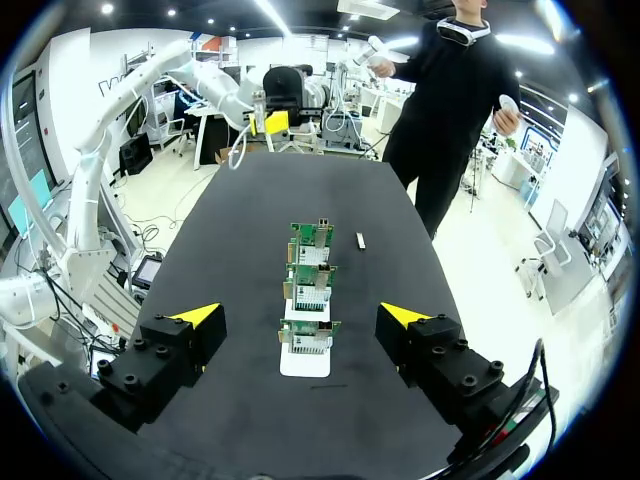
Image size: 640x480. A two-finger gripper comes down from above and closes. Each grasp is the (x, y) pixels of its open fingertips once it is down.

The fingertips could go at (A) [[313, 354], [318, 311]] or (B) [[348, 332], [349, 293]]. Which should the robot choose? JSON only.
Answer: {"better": "A", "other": "misses"}

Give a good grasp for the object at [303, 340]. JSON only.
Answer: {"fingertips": [[274, 329], [343, 330]]}

